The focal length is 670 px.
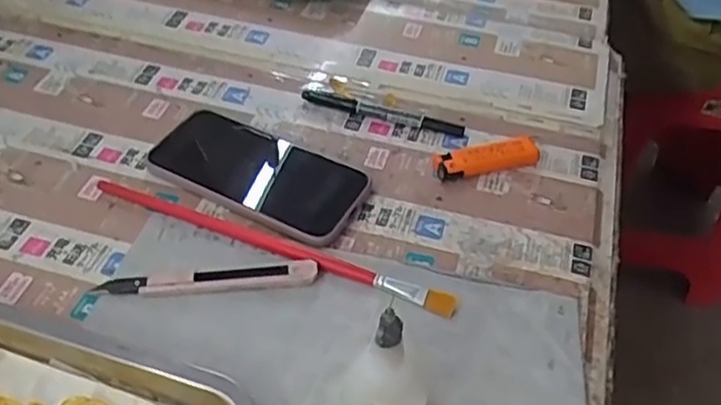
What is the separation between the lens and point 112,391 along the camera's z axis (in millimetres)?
381

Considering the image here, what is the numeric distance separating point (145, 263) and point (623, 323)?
101.9 centimetres

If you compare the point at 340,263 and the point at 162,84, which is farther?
the point at 162,84

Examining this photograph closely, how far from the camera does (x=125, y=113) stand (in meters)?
0.569

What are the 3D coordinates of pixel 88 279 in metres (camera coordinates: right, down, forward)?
(-0.180, 0.051, 0.446)

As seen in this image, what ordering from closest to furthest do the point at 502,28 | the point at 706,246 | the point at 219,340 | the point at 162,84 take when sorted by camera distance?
the point at 219,340
the point at 162,84
the point at 502,28
the point at 706,246

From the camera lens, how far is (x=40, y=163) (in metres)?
0.522

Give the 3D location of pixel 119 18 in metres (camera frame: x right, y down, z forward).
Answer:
(-0.239, -0.182, 0.667)

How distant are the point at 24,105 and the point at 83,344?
27.7 centimetres

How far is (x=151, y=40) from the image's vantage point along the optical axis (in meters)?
0.643

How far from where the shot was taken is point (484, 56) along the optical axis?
2.060 feet

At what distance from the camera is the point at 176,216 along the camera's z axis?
48.0 cm

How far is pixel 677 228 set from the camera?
5.283 feet

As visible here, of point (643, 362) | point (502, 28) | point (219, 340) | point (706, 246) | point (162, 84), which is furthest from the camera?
point (706, 246)

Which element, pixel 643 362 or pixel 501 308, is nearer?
pixel 501 308

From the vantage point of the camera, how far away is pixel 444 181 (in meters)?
0.512

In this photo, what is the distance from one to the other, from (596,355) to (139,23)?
0.520 metres

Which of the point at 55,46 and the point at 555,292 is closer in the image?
the point at 555,292

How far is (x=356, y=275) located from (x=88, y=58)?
1.154ft

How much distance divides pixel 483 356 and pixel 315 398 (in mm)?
104

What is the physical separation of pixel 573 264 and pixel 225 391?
24.5cm

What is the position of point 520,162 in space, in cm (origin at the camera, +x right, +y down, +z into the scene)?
(12.5, -3.1, 52.7)

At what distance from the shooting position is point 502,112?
1.901 feet
